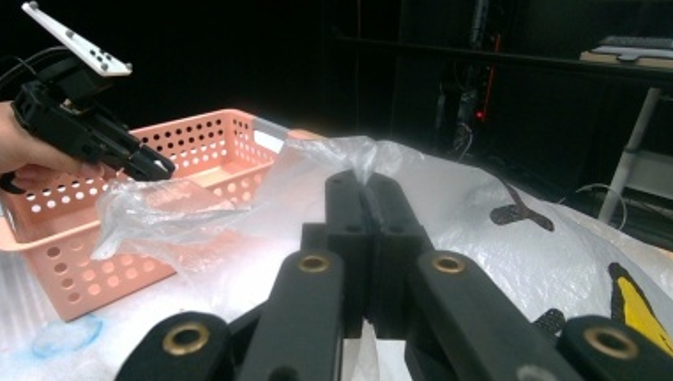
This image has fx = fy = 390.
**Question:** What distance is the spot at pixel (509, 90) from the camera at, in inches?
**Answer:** 72.4 inches

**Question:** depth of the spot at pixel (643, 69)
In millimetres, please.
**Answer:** 844 millimetres

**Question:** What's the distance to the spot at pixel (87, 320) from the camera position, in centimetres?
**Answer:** 30.7 centimetres

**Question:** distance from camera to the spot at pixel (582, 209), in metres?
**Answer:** 1.615 metres

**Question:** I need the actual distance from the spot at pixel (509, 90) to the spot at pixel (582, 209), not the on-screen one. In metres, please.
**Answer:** 0.630 metres

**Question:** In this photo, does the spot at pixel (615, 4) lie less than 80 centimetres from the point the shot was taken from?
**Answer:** no

